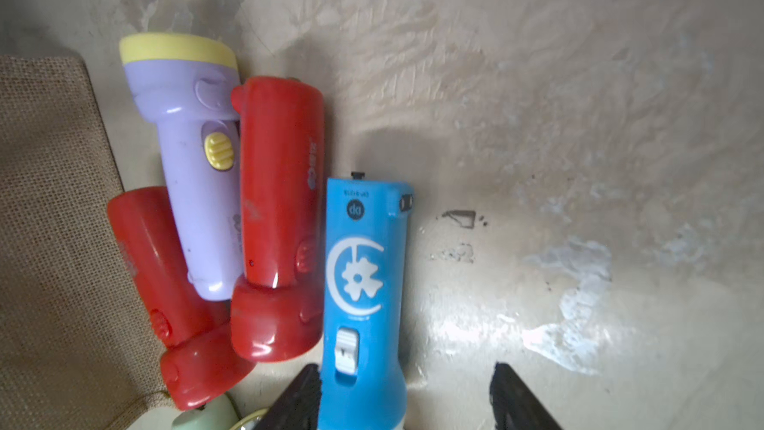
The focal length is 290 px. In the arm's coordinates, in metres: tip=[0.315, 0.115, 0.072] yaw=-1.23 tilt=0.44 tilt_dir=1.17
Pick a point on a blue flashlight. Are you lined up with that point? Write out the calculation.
Blue flashlight: at (363, 286)
Where the gripper would land: (445, 307)
Gap right in the picture ~ -0.028 m
Gap up in the picture ~ 0.020 m
Picture right, in the arm's axes = (cos(yaw), sin(yaw)) = (cos(-1.23), sin(-1.23)) = (0.334, -0.942)
Picture up, in the arm's axes = (-sin(yaw), cos(yaw)) = (0.942, 0.334)
Move = gap right * picture right + gap up * picture up = -0.028 * (0.334, -0.942) + 0.020 * (0.942, 0.334) = (0.009, 0.033) m
Goal = tip + move = (0.315, 0.115) + (0.009, 0.033) = (0.324, 0.148) m
Length of the move = sqrt(0.009**2 + 0.033**2) = 0.034 m
Lined up (within 0.02 m)? 0.034 >= 0.02, so no
